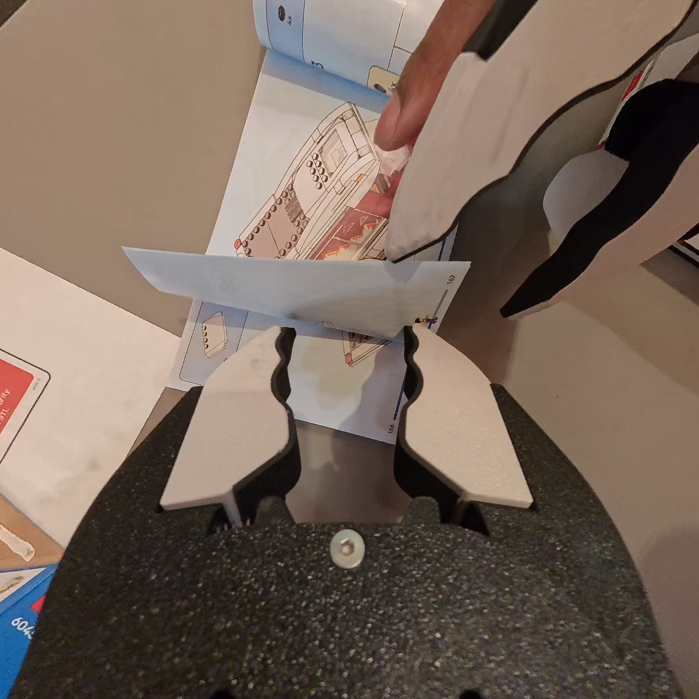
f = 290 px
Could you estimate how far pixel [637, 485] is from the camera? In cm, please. Roughly 17.9 centimeters.
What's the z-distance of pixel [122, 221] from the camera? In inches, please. Depth: 6.1 inches.
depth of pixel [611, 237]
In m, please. Roughly 0.097 meters.
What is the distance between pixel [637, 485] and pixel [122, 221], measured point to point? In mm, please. It's about 333 millimeters.
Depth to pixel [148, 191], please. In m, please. Roughly 0.156 meters.
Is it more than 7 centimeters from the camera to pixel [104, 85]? yes
